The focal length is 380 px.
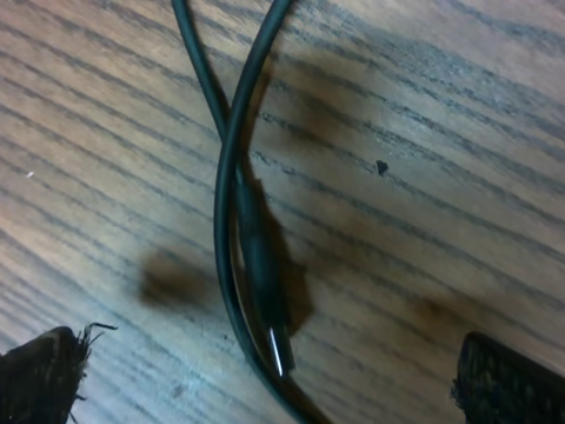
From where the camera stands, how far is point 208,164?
0.347 ft

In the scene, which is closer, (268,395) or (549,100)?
(549,100)

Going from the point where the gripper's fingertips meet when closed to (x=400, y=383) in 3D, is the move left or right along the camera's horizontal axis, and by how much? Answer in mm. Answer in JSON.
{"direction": "right", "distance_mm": 37}

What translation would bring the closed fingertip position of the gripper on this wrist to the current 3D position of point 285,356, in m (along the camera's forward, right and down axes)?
(0.010, 0.003, 0.005)

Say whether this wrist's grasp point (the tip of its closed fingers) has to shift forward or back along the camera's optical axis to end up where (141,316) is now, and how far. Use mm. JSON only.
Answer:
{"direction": "forward", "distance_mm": 21}

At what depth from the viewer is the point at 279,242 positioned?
0.11 metres

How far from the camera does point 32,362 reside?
72 millimetres

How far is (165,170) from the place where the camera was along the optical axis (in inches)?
4.21

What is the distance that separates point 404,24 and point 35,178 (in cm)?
11.1

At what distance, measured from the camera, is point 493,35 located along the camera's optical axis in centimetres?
9.4

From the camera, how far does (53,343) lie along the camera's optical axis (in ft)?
0.27

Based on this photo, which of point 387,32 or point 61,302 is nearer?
point 387,32

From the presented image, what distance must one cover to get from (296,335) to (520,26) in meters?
0.10

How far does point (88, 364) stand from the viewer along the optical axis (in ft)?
0.40

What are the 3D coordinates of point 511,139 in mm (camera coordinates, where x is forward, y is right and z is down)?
(98, 59, -19)

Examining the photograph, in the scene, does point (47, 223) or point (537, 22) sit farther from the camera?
point (47, 223)

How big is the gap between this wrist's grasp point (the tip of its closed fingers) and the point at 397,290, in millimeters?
38

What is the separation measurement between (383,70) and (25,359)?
103 mm

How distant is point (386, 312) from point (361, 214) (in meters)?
0.03

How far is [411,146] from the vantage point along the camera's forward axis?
0.10 meters

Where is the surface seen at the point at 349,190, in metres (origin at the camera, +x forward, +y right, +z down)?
(0.104, 0.018, -0.006)

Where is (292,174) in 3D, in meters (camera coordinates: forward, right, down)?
(0.104, 0.003, -0.010)

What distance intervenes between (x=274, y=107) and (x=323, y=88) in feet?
0.04

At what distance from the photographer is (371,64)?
9.8cm

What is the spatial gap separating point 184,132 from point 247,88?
0.02 metres
